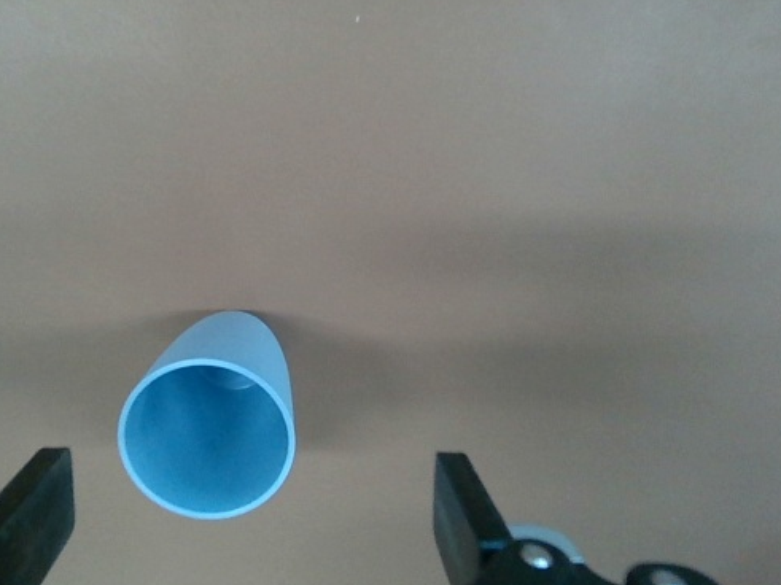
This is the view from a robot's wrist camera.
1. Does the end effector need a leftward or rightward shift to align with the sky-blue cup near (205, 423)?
Left.
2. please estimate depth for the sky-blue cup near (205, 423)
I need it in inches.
~13 in.
